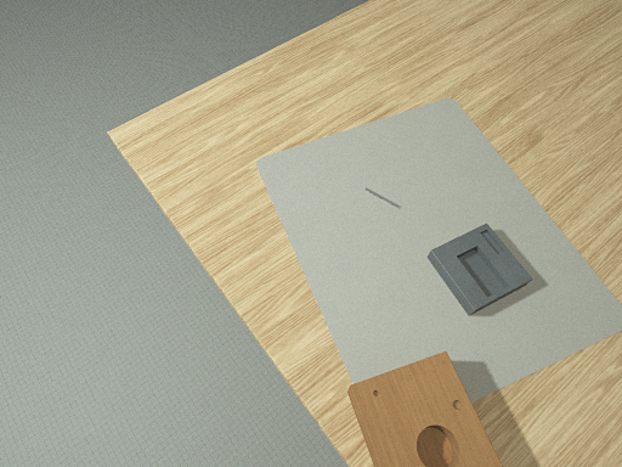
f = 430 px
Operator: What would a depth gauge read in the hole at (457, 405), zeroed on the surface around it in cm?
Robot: 0.3cm
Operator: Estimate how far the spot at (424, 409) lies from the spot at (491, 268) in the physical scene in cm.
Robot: 19.5cm
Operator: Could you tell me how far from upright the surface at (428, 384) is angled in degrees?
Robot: 90 degrees
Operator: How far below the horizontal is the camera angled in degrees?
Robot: 61 degrees
